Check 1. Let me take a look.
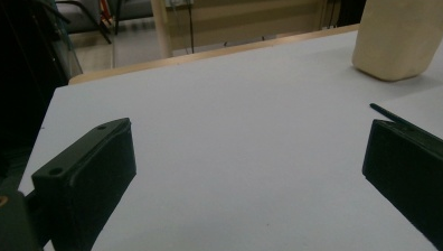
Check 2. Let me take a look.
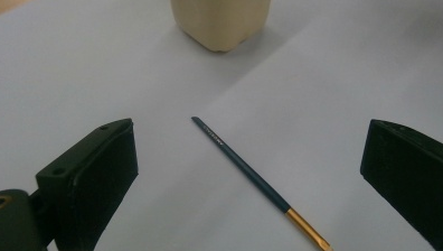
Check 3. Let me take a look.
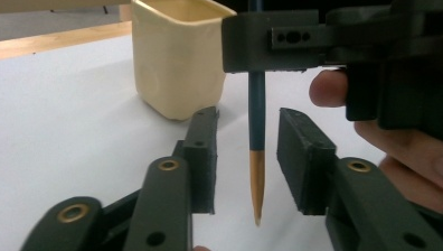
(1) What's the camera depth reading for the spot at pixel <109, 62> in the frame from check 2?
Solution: 251 millimeters
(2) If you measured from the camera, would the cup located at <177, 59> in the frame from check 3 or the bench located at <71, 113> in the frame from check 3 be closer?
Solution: The cup
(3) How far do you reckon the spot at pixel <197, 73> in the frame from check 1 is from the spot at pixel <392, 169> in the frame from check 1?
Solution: 356 millimeters
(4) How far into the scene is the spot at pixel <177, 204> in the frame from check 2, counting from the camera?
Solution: 186 millimeters
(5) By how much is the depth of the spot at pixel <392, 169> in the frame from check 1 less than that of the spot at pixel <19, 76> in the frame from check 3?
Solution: 202 millimeters
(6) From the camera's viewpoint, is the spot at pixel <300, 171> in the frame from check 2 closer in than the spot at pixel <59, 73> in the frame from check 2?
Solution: Yes
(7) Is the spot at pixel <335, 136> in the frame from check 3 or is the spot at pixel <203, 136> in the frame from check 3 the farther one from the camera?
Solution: The spot at pixel <335, 136> in the frame from check 3
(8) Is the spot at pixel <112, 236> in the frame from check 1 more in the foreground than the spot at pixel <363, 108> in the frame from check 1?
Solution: Yes
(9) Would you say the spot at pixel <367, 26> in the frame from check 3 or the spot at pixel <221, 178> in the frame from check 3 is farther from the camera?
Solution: The spot at pixel <221, 178> in the frame from check 3
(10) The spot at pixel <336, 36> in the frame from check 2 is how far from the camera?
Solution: 274 millimeters
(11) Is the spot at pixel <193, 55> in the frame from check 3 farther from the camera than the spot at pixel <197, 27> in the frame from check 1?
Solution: No
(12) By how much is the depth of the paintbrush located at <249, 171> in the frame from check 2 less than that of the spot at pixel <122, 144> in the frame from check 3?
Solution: 39 millimeters
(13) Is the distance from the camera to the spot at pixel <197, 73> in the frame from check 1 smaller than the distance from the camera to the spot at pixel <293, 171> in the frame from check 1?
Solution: No
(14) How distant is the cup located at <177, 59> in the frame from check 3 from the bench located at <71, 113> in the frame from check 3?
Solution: 133 millimeters
